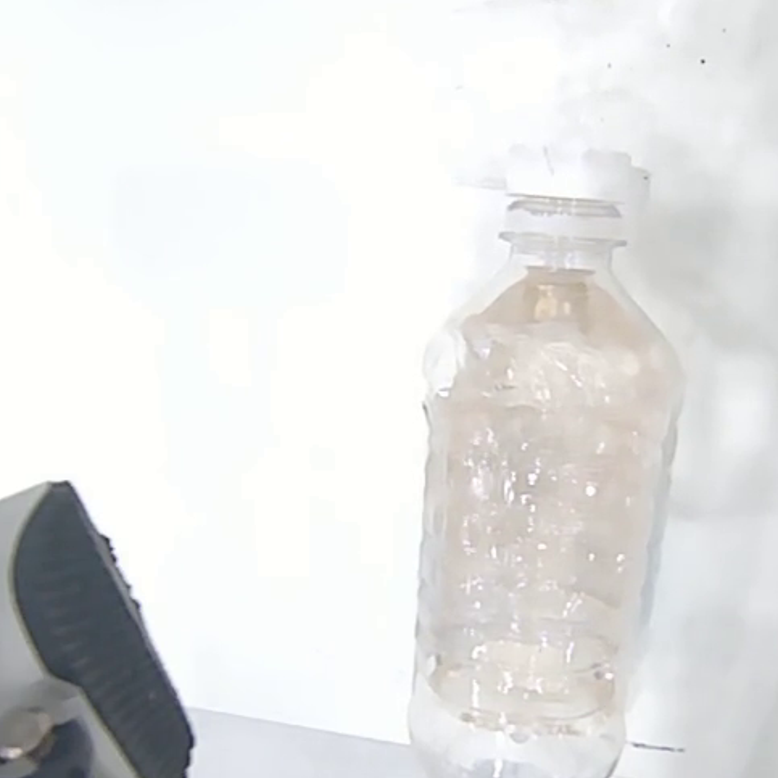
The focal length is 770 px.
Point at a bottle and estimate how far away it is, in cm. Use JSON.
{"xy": [554, 384], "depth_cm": 18.1}
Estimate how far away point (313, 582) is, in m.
0.277
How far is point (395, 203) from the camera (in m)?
0.225
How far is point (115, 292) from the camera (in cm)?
24.8
